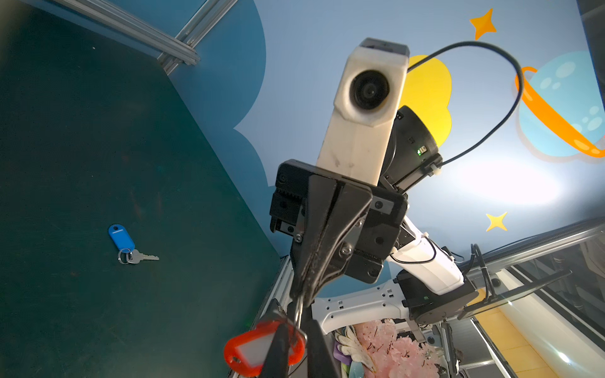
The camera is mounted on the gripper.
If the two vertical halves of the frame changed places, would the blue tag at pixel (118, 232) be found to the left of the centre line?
no
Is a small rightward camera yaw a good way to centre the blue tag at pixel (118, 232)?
no
